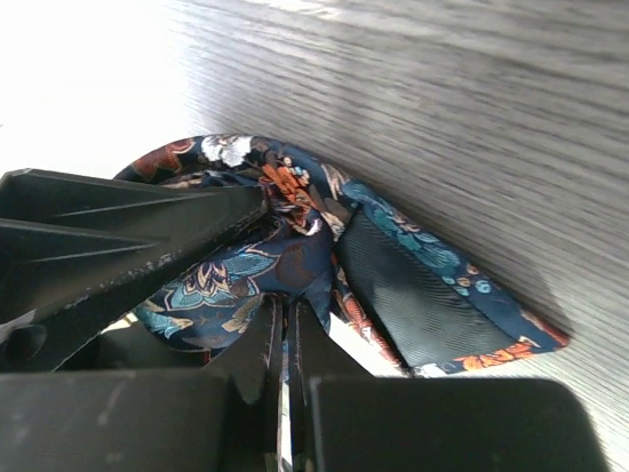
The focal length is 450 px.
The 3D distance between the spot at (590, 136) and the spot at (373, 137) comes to 0.046 m.
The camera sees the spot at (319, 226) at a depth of 0.129 m.
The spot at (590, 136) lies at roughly 0.070 m from the camera.
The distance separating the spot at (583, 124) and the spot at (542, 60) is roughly 0.012 m.
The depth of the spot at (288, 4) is 0.097 m.
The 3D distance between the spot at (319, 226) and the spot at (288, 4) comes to 0.058 m.
